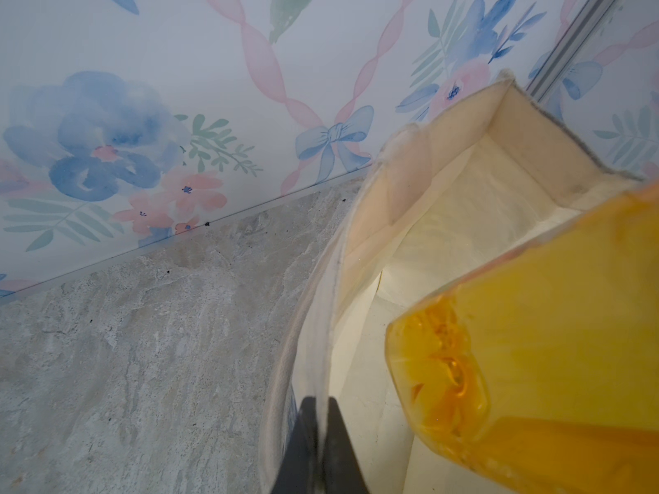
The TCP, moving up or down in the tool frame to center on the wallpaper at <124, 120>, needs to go 7.2 cm up.
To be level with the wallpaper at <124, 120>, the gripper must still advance 25.8 cm.
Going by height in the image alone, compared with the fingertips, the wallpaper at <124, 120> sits higher.
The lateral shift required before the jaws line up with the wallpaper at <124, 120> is 20.7 cm left.
